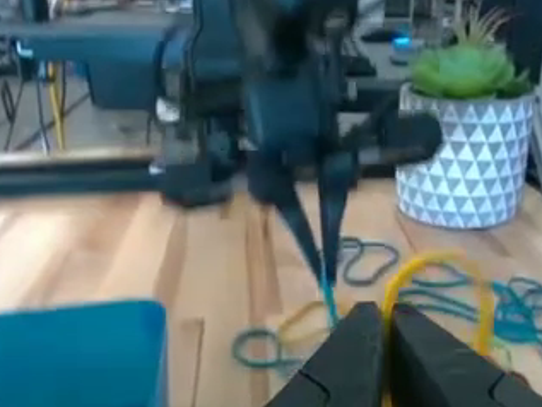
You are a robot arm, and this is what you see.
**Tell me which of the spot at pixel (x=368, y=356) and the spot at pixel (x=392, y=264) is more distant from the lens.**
spot at pixel (x=392, y=264)

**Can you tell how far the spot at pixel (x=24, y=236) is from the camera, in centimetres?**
56.0

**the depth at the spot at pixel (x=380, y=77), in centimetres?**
89.1

